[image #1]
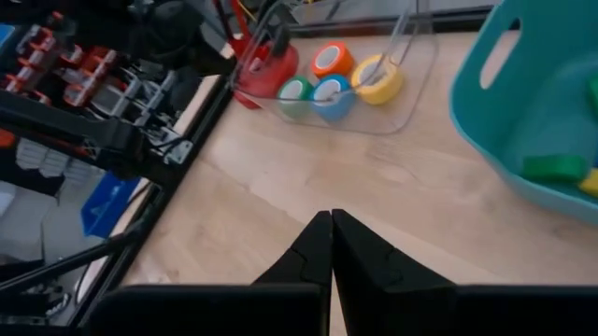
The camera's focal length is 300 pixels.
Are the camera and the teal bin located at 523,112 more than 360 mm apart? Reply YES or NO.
NO.

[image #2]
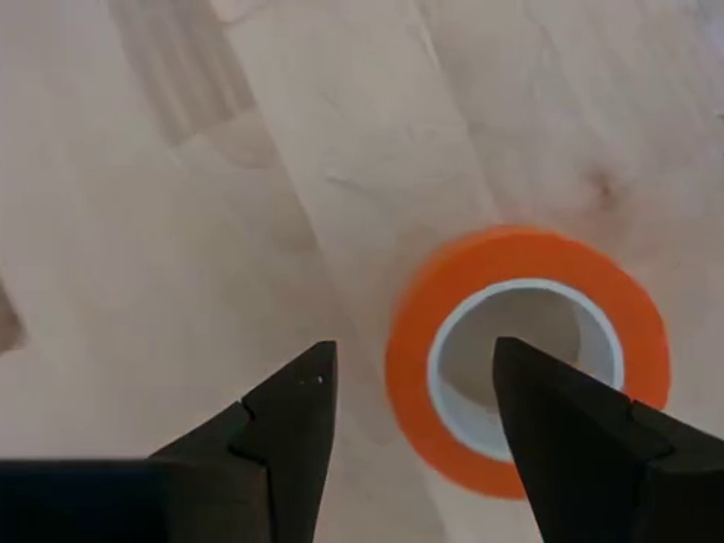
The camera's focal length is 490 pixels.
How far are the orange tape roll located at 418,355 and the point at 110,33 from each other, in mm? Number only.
116

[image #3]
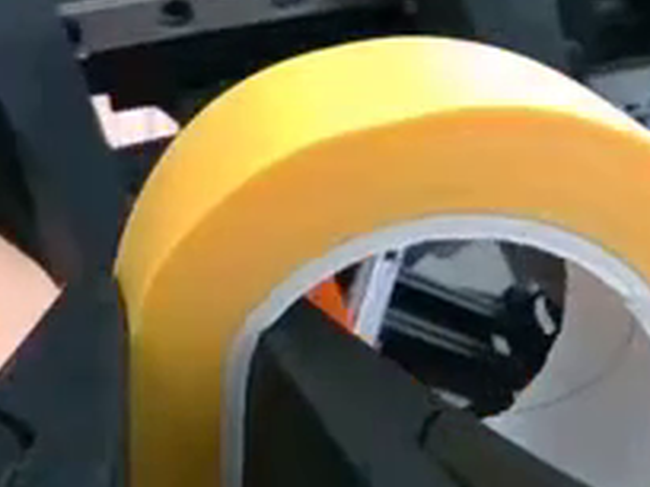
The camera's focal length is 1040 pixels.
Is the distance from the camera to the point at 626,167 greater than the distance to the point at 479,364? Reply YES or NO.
NO.

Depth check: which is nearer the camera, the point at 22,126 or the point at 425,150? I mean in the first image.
point at 425,150

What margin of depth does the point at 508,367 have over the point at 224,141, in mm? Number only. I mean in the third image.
836

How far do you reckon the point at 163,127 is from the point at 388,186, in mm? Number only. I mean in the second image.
63

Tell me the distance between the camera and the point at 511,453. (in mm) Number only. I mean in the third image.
74

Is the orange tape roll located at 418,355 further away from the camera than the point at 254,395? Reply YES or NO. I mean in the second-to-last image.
YES.

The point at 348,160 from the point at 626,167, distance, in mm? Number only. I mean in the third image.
22

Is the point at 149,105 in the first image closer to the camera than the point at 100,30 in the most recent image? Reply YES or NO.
NO.

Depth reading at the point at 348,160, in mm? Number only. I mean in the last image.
83

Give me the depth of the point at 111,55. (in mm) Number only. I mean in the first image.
1915

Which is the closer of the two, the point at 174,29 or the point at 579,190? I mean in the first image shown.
point at 579,190

